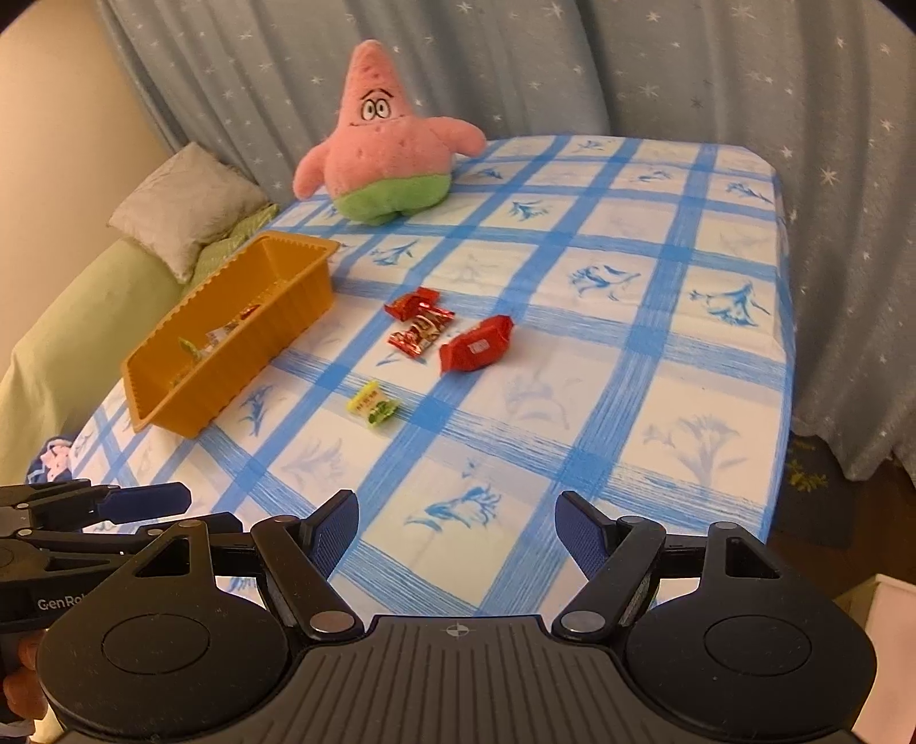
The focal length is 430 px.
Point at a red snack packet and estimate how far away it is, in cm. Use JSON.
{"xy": [478, 347], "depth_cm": 30.2}
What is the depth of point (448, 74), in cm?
65.8
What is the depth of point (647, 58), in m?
0.46
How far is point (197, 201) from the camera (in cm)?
107.8
